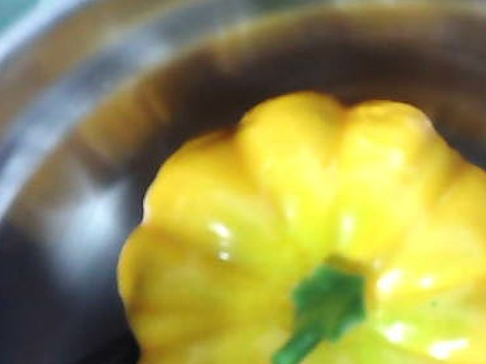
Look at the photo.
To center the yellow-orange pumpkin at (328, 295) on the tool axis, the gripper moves 0.000 meters to the left and 0.021 meters up.
